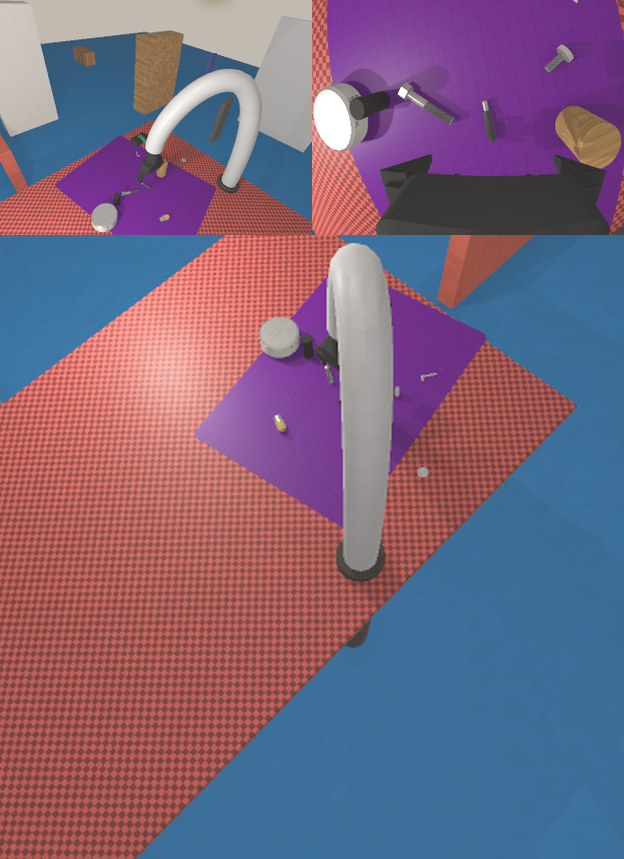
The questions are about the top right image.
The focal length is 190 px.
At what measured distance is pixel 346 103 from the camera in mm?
189

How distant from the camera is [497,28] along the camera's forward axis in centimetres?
17.7

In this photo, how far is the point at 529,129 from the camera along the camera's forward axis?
0.199 meters

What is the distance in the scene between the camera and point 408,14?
18.7 cm

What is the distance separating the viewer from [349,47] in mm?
207

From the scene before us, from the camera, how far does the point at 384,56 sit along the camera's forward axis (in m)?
0.203

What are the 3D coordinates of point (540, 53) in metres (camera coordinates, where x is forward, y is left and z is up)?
(0.177, -0.074, 0.066)

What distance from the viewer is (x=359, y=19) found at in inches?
7.71

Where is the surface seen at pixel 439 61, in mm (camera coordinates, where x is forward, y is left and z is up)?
(195, 31, 59)

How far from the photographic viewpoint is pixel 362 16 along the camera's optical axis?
194 millimetres

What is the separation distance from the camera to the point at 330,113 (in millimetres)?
195
